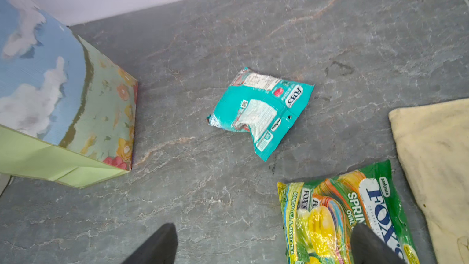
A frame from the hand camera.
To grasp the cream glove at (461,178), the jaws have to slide right.
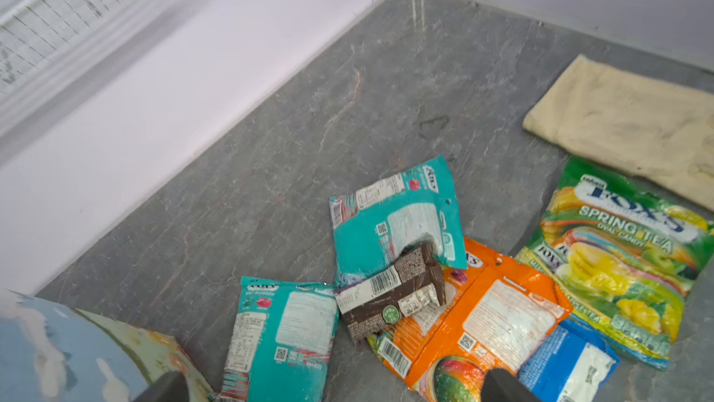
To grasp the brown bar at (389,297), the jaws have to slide right.
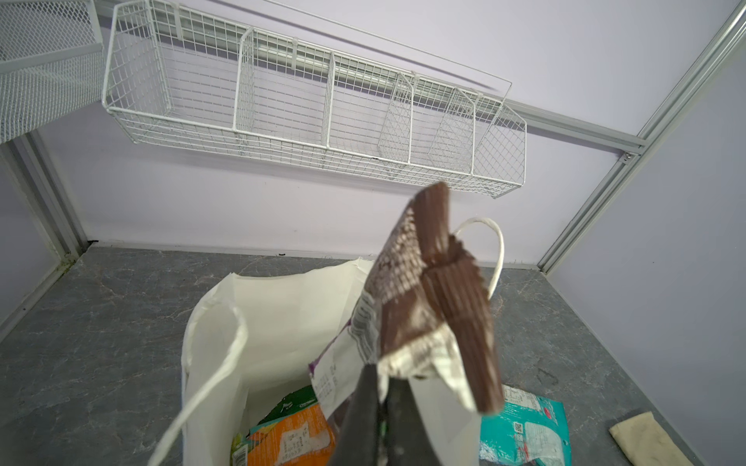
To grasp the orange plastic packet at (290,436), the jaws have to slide left.
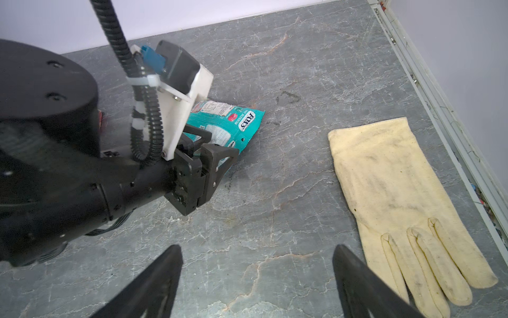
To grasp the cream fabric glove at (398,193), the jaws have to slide right.
